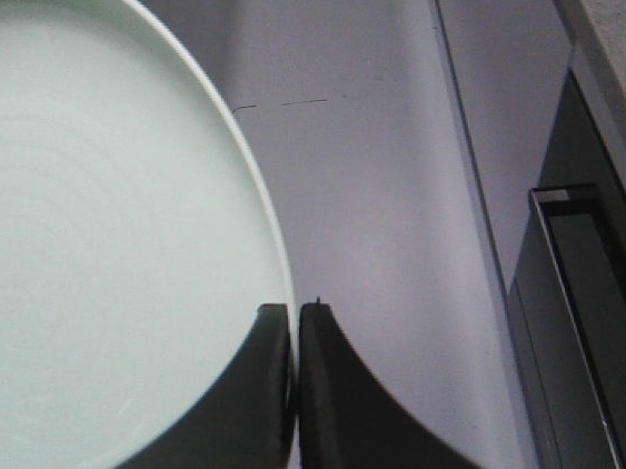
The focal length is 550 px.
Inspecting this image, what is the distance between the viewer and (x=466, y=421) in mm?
1113

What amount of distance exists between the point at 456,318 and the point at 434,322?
4.9 centimetres

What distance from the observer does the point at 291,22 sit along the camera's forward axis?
2012 mm

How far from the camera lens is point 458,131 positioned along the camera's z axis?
5.052 ft

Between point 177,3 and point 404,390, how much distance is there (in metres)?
1.84

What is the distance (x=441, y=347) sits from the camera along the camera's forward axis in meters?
1.20

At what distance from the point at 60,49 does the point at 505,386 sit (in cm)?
113.6

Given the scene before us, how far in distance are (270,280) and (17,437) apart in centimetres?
9.3

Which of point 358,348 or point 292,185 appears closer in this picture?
point 358,348

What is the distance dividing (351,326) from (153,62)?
116.1 cm

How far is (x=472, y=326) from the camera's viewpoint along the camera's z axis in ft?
3.98

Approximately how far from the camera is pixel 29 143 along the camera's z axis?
0.16 metres

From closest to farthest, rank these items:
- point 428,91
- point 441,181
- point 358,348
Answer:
point 358,348
point 441,181
point 428,91

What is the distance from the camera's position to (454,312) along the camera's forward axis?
1.24 meters

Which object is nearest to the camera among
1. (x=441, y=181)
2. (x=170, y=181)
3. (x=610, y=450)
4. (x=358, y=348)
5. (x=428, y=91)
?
(x=170, y=181)

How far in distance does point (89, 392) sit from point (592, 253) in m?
0.61

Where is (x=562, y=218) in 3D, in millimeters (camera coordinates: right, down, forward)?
(301, -20, 679)

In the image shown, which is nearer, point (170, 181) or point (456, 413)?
point (170, 181)

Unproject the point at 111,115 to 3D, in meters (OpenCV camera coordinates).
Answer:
(-0.057, -0.034, 0.153)

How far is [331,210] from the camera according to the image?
57.66 inches

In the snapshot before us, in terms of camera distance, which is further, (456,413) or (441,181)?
(441,181)

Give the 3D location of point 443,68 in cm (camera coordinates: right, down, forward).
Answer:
(40.2, -51.6, 169.7)

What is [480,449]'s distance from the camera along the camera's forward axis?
3.543 ft
